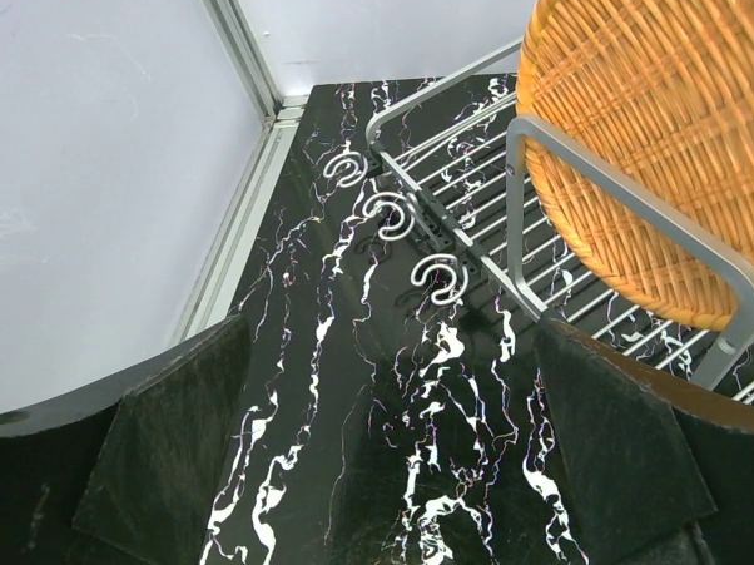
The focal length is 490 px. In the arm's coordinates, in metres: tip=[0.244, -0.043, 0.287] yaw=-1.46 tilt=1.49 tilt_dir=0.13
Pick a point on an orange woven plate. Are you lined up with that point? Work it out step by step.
Orange woven plate: at (666, 64)
Spot straight below the gripper: (461, 506)
Error right in the picture ≈ 0.109 m
Error up in the picture ≈ 0.110 m
Picture right, in the arm's axes = (cos(yaw), sin(yaw)) = (cos(-1.46), sin(-1.46)) = (0.111, -0.994)
Picture up, in the arm's axes = (-sin(yaw), cos(yaw)) = (0.994, 0.111)
Move = error right * picture right + error up * picture up = 0.109 * (0.111, -0.994) + 0.110 * (0.994, 0.111) = (0.121, -0.096) m
Target = tip + move = (0.244, -0.043) + (0.121, -0.096) = (0.365, -0.139) m
Length of the move = sqrt(0.121^2 + (-0.096)^2) = 0.154 m
Lined up (within 0.02 m)? 0.154 >= 0.02, so no
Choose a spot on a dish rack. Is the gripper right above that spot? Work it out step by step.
Dish rack: at (474, 204)
Spot straight below the gripper: (461, 506)
Error right in the picture ≈ 0.032 m
Error up in the picture ≈ 0.305 m
Picture right, in the arm's axes = (cos(yaw), sin(yaw)) = (cos(-1.46), sin(-1.46)) = (0.111, -0.994)
Picture up, in the arm's axes = (-sin(yaw), cos(yaw)) = (0.994, 0.111)
Move = error right * picture right + error up * picture up = 0.032 * (0.111, -0.994) + 0.305 * (0.994, 0.111) = (0.307, 0.002) m
Target = tip + move = (0.244, -0.043) + (0.307, 0.002) = (0.551, -0.041) m
Length of the move = sqrt(0.307^2 + 0.002^2) = 0.307 m
Lined up (within 0.02 m)? 0.307 >= 0.02, so no
